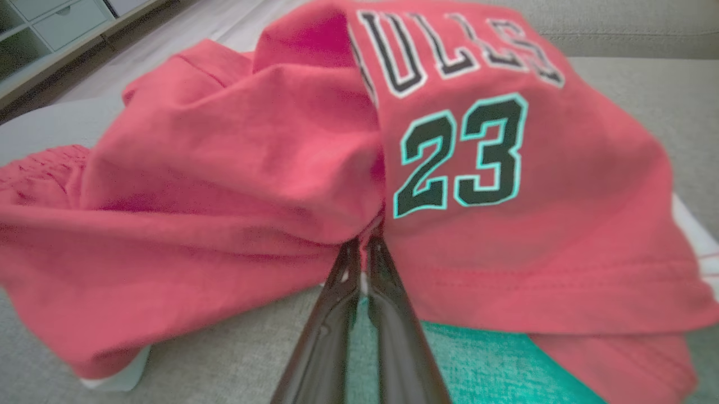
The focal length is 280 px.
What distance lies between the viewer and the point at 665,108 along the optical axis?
14.0 centimetres

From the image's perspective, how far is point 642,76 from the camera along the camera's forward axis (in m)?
0.165

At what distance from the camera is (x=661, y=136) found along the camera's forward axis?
0.409 ft

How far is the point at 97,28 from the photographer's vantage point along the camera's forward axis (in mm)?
1492

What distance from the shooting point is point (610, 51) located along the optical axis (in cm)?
29.2

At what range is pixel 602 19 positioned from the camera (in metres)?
0.289

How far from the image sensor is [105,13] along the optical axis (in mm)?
1525

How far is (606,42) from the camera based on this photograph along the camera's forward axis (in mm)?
290
